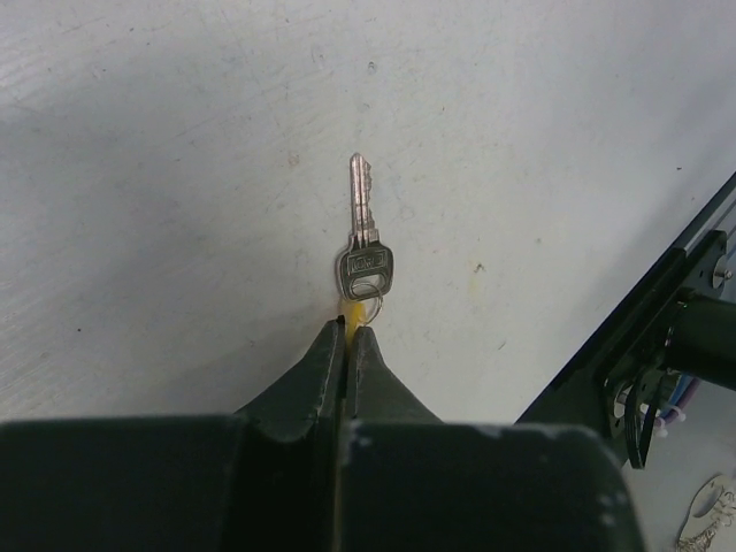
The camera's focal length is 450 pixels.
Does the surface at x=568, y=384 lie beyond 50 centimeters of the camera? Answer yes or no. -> No
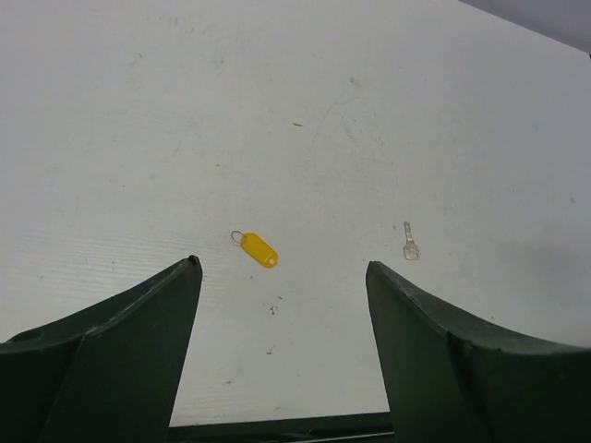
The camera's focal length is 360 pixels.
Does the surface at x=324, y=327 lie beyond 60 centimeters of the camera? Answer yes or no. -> No
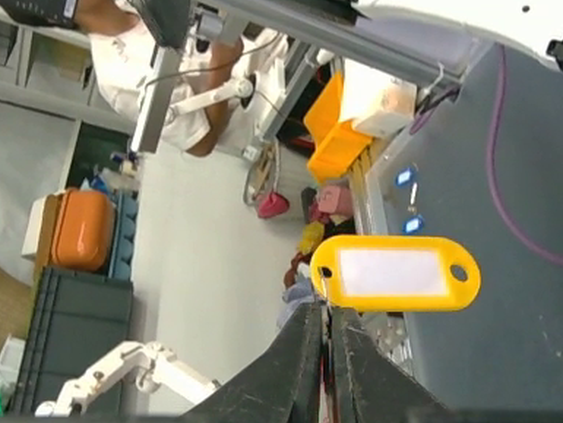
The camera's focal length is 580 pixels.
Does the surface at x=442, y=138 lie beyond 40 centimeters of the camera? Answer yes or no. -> Yes
